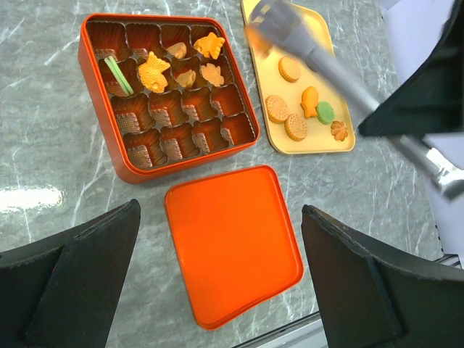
### If a push sent the lid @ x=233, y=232 sliding toward the fish-shaped cookie @ x=154, y=80, which direction would it head from the camera's viewpoint, right or left?
A: left
B: right
A

### Tallying items from right to left across the image, does the lid get tallied before the fish-shaped cookie @ x=154, y=80?
A: yes
B: no
A

### Which of the fish-shaped cookie @ x=154, y=80 or the lid leaves more empty space between itself and the top of the image?
A: the lid
B: the fish-shaped cookie
A

### Which of the fish-shaped cookie @ x=154, y=80 or the lid would a wiper moving downward from the image's top border reach sooner?
A: the fish-shaped cookie
B: the lid
A

